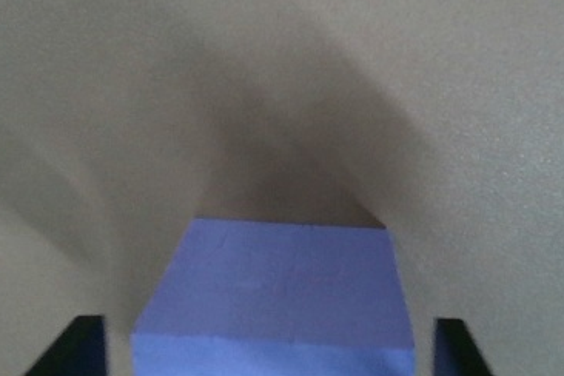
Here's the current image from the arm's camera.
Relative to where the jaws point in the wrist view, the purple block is 20 mm up.
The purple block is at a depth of 125 mm.
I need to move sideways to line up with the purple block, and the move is 3 mm right.
